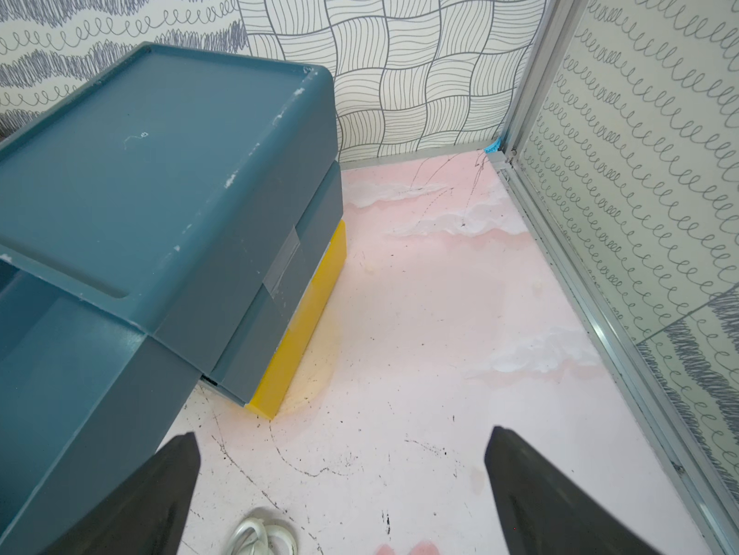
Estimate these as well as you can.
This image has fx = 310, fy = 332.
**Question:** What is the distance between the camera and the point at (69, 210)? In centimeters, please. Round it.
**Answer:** 15 centimeters

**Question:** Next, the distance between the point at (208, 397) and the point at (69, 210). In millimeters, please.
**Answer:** 228 millimeters

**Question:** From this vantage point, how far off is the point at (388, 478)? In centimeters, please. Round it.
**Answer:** 29 centimeters

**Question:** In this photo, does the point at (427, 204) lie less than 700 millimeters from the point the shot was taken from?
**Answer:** Yes

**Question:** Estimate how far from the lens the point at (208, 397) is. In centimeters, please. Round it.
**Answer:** 32 centimeters

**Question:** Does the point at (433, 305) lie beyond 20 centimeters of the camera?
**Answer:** Yes

